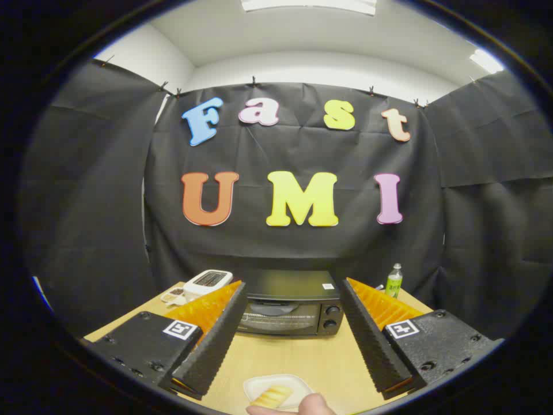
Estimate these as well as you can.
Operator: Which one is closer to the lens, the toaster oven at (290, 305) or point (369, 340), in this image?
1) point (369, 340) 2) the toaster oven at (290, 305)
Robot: 1)
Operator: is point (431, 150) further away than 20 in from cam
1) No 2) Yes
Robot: 2)
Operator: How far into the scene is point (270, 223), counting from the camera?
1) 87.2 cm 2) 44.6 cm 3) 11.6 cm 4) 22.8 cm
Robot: 1)
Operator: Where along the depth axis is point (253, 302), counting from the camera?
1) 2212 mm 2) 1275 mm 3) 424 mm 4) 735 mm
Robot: 3)
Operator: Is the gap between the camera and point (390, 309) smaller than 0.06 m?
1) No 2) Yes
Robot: 1)
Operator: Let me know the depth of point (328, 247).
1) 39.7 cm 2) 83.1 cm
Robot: 2)
